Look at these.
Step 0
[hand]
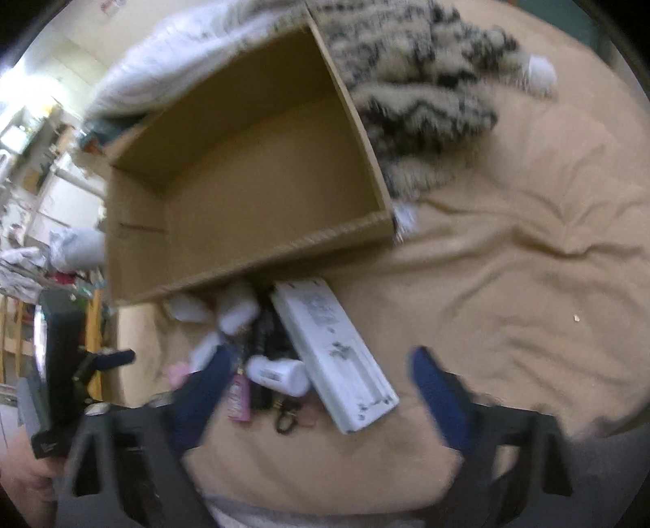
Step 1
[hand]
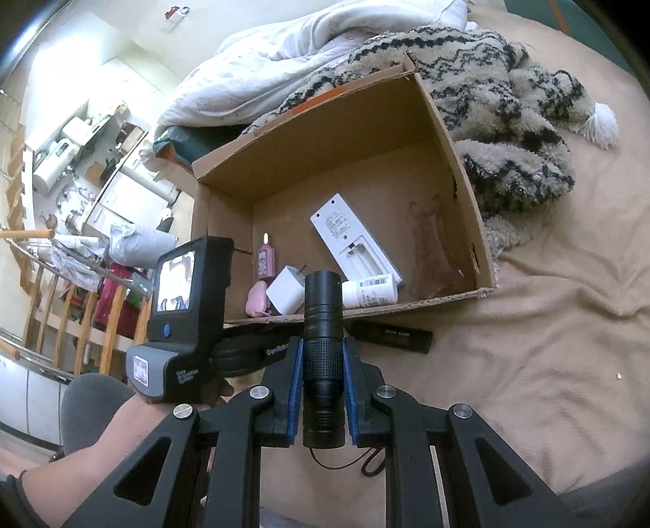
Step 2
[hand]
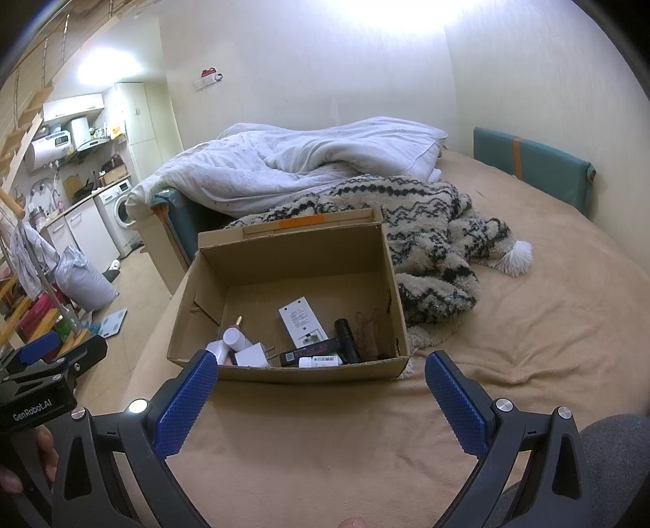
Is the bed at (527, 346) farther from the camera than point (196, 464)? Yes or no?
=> yes
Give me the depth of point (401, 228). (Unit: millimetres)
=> roughly 464mm
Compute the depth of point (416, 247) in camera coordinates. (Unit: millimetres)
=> roughly 385mm
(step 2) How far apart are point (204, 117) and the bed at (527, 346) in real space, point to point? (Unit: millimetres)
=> roughly 2090mm
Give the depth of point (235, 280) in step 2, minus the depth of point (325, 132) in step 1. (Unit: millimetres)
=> 201mm
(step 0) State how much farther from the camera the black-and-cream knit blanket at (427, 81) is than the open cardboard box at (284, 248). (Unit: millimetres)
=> roughly 37mm
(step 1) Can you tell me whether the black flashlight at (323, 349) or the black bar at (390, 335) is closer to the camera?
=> the black flashlight
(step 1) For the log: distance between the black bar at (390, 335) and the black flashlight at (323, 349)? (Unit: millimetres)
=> roughly 130mm
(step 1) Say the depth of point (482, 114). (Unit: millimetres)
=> roughly 178mm
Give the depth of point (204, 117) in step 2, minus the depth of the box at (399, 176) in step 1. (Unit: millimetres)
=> 1152mm
